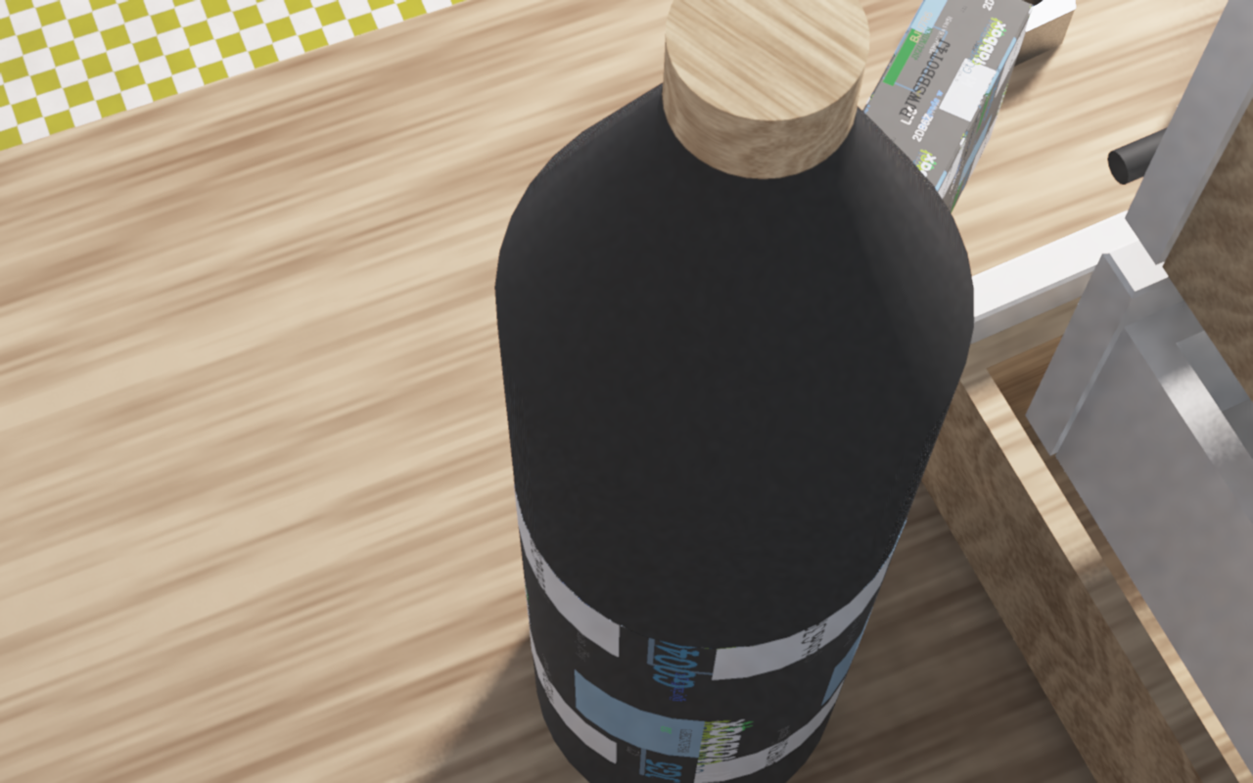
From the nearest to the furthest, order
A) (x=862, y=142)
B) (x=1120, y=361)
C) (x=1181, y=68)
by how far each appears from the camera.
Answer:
(x=862, y=142)
(x=1120, y=361)
(x=1181, y=68)

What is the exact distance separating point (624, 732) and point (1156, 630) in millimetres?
171

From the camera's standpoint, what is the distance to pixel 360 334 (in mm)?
611

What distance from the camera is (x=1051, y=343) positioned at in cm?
52.5

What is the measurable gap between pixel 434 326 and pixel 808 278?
1.036 feet

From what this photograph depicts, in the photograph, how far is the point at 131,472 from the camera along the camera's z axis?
23.25 inches

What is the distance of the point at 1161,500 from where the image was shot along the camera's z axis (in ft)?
1.414

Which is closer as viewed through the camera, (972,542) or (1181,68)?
(972,542)

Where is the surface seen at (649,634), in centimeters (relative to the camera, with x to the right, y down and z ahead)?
(0.5, 5.1, 40.6)

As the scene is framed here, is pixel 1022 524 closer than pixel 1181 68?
Yes

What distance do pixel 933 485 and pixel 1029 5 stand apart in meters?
0.146

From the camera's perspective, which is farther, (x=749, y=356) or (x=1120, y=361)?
(x=1120, y=361)

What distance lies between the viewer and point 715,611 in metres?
0.386

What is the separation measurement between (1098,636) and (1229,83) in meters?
0.200

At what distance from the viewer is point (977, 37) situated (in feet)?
1.878

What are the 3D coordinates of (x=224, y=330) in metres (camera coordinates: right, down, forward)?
(-0.126, -0.019, 0.611)

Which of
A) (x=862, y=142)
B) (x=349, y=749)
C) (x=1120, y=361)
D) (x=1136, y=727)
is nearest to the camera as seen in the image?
(x=862, y=142)

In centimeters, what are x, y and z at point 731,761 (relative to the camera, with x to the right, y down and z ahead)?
(2.7, 9.4, 49.5)

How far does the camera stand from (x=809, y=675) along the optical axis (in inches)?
17.63

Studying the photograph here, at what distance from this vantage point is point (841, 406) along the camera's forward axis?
0.328 m

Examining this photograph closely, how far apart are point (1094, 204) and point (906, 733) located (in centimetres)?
19.1

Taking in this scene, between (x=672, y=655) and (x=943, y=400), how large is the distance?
0.100 m

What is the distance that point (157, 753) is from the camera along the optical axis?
55.4 centimetres
